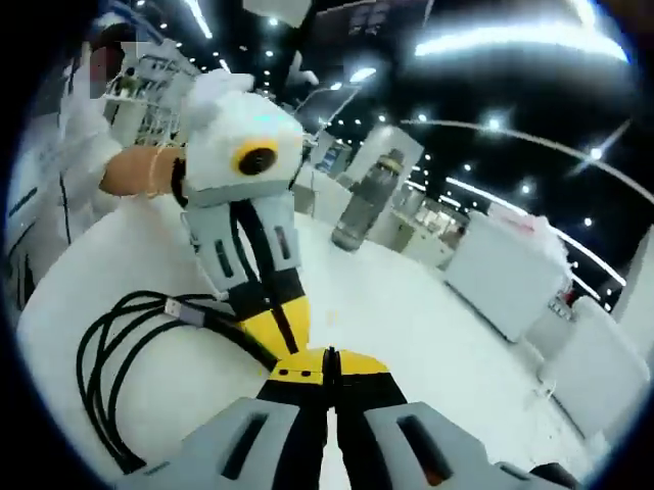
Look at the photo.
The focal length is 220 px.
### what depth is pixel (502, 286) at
19.9in.

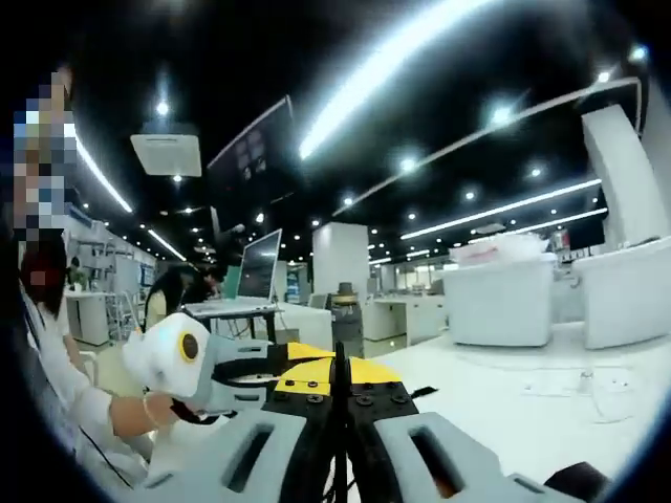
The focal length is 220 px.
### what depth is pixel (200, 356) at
5.9in.

